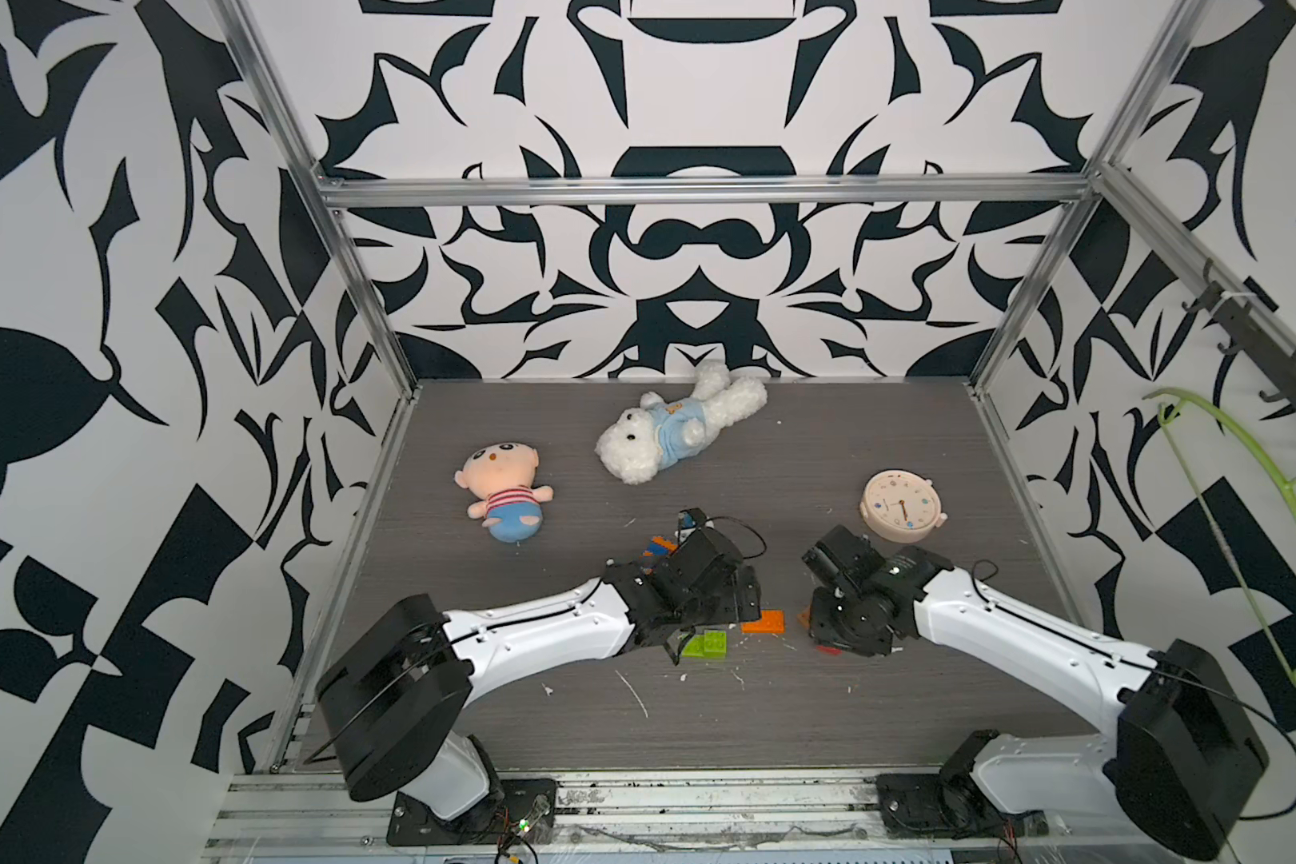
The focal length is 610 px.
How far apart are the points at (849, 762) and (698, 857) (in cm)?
22.6
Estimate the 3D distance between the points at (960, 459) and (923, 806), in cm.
61.6
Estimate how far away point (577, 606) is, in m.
0.544
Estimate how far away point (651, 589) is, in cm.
62.4
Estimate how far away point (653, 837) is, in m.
0.743
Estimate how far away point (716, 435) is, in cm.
108.2
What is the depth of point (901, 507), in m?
1.015
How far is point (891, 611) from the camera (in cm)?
59.8
